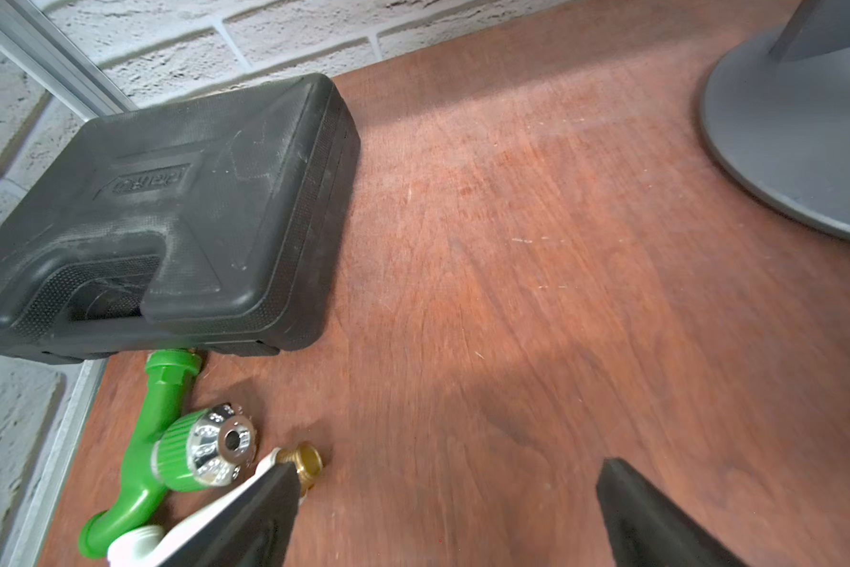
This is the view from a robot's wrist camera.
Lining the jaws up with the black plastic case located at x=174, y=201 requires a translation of 168 millimetres to the left and 43 millimetres up.
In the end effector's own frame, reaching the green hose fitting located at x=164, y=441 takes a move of 141 millimetres to the left, 45 millimetres down and 44 millimetres forward.
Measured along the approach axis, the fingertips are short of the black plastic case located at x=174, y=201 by 130 millimetres.
